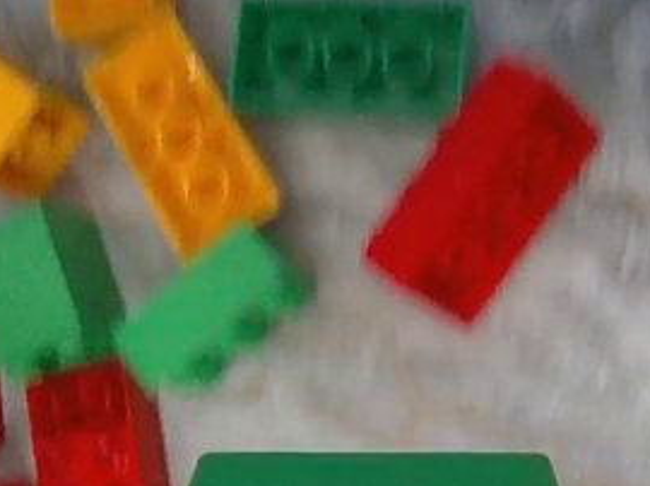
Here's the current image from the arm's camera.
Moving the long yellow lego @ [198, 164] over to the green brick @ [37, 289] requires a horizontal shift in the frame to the left.
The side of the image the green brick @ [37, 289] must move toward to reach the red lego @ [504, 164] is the right.
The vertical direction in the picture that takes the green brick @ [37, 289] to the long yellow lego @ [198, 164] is up.
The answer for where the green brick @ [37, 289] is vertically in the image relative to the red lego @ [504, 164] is down.
